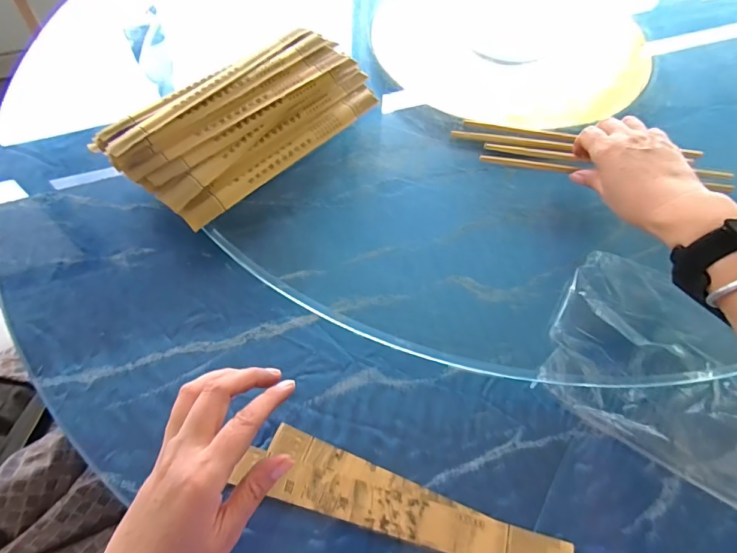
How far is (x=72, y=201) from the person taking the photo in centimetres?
46.4

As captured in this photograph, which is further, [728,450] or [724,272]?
[728,450]

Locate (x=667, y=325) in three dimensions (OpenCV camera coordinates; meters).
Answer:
(0.274, 0.045, 0.416)

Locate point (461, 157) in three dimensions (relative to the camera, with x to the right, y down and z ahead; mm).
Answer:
(101, -131, 489)

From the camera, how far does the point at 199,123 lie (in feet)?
1.39

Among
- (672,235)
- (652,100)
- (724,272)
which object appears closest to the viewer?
(724,272)

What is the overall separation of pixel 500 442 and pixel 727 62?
587 mm

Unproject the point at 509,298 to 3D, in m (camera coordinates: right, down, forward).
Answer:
(0.135, 0.021, 0.433)

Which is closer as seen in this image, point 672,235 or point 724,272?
point 724,272

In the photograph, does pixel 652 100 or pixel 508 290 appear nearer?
pixel 508 290

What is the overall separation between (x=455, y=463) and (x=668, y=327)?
0.24 meters

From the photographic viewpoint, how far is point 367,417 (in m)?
0.37

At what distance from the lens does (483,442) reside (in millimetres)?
367

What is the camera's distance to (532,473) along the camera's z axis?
0.35 m

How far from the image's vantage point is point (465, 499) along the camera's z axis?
344mm

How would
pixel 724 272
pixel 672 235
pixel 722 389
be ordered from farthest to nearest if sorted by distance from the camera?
1. pixel 722 389
2. pixel 672 235
3. pixel 724 272

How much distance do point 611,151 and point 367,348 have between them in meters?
0.28

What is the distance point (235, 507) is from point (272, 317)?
185 millimetres

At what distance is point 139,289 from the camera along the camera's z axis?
0.42 metres

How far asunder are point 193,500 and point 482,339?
26.5 cm

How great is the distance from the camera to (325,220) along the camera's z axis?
45.7 cm

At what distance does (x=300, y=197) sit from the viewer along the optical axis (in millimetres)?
459

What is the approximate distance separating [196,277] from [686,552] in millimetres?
463
